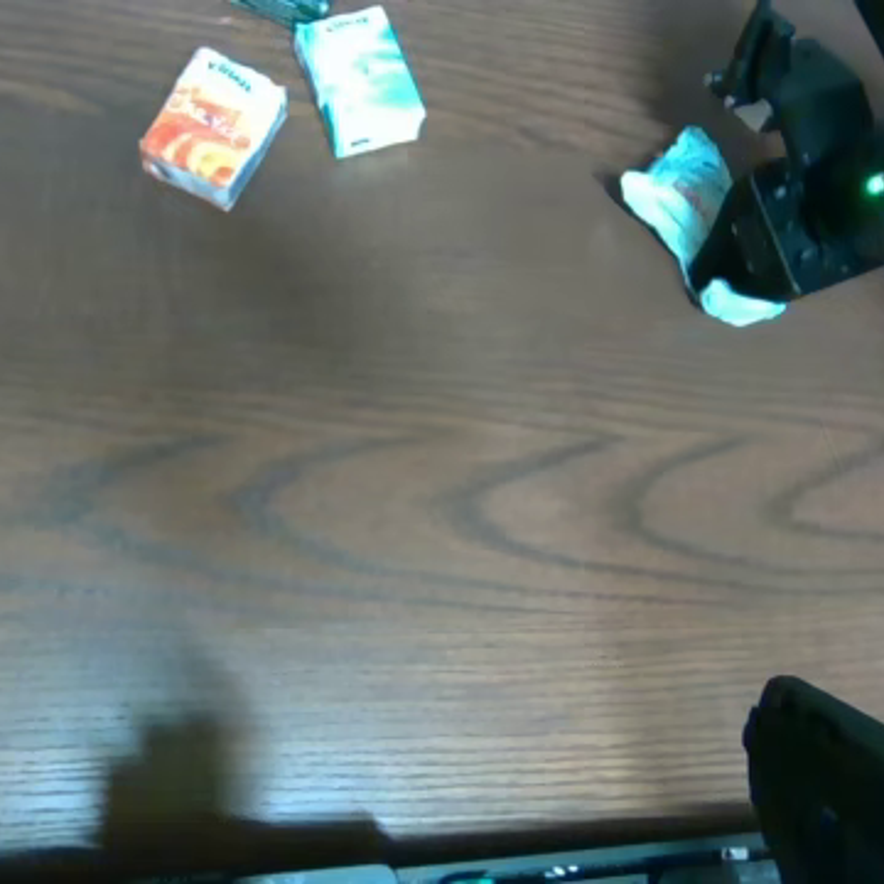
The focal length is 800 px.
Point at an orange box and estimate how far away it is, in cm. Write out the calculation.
Location: (227, 109)
Edge pixels: (179, 185), (250, 70)
Apparent size = sqrt((250 - 179)^2 + (185 - 70)^2) = 135 px
Real size: about 7.5 cm
Depth = focal length * real size / apparent size = 800 * 7.5 / 135 = 44.4 cm
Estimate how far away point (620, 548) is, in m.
0.440
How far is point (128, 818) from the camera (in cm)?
36.8
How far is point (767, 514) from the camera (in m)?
0.461
